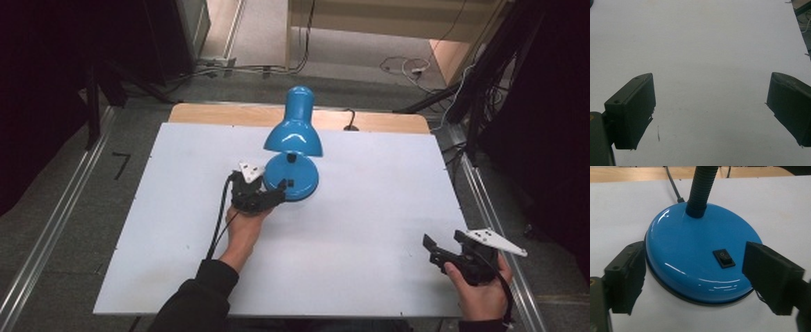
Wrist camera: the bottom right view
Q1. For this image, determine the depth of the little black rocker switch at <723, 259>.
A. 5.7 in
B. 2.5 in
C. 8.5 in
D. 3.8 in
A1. A

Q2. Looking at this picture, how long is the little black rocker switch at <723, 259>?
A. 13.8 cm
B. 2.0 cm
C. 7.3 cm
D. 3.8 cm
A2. B

